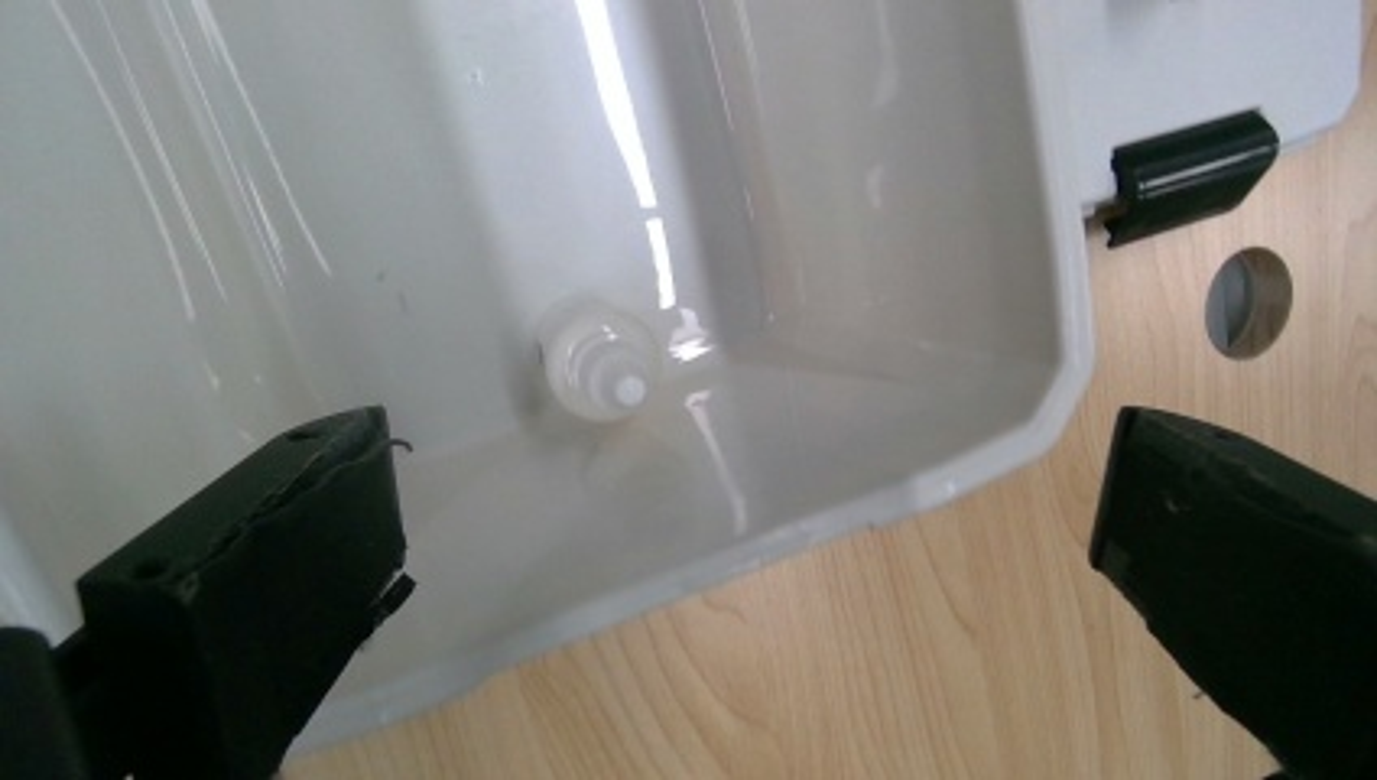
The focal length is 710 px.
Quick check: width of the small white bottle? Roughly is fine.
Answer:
38 mm
